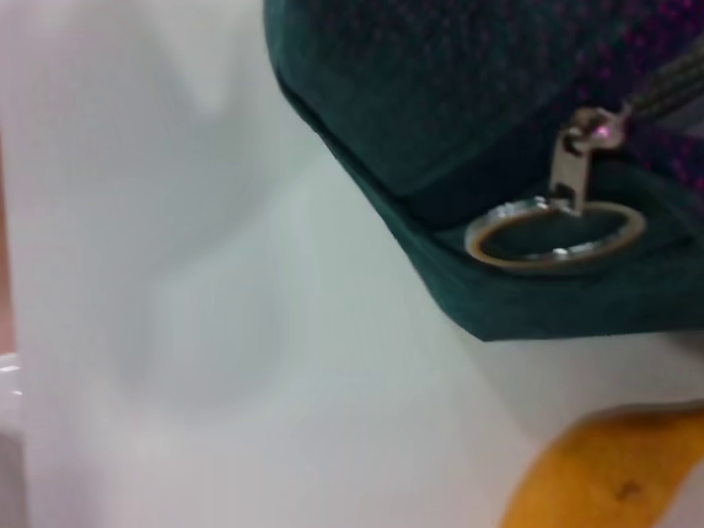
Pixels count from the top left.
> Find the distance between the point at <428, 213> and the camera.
about 145 millimeters
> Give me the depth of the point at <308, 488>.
about 241 millimeters
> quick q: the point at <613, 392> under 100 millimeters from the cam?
nope
